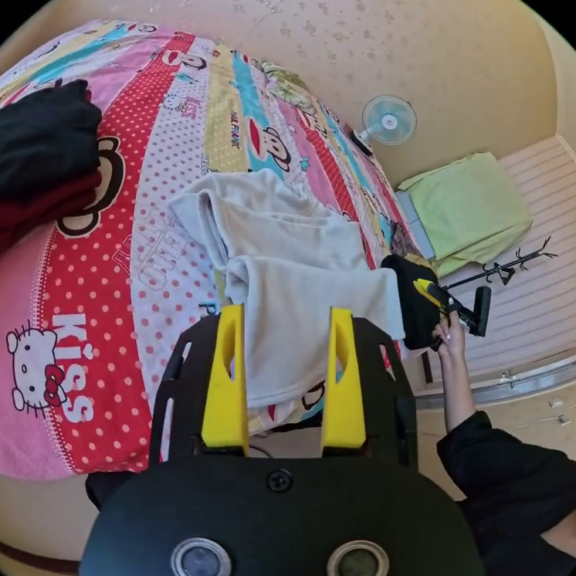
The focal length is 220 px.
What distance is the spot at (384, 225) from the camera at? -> 104.3 centimeters
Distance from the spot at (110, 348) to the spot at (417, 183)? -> 297.0 centimeters
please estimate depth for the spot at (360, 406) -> 6.7 centimeters
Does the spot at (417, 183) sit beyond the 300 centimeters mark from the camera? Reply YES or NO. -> NO
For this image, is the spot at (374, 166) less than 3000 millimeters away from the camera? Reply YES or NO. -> YES
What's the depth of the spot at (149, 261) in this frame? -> 27.6 centimeters
